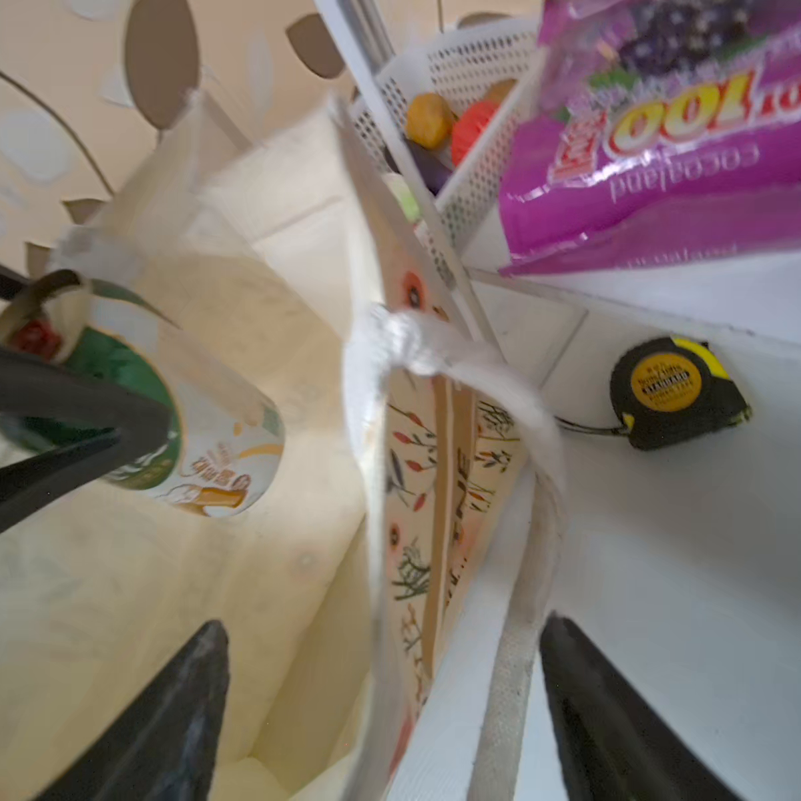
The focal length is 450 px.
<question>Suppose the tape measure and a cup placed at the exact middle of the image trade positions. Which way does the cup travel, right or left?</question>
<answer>right</answer>
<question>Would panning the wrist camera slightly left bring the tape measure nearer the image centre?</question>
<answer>no</answer>
